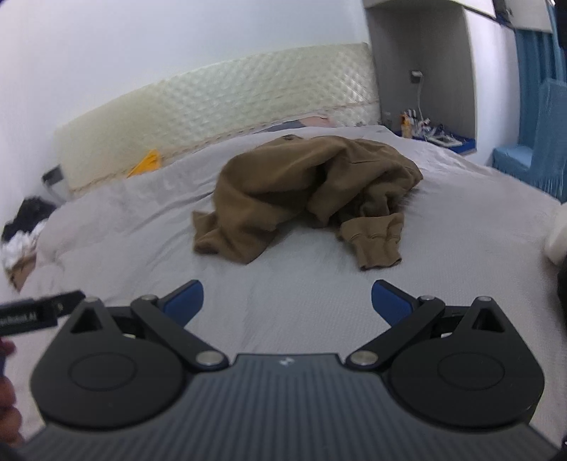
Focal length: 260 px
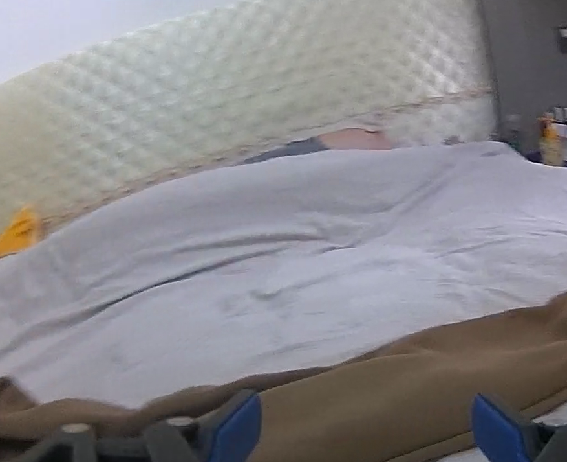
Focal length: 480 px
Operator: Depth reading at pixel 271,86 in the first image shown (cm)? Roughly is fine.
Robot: 115
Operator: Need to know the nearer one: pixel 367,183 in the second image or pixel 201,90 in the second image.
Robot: pixel 367,183 in the second image
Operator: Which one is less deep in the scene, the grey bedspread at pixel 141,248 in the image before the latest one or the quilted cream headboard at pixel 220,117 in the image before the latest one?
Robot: grey bedspread
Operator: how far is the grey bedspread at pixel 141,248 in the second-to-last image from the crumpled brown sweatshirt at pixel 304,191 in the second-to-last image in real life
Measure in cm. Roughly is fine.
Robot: 49
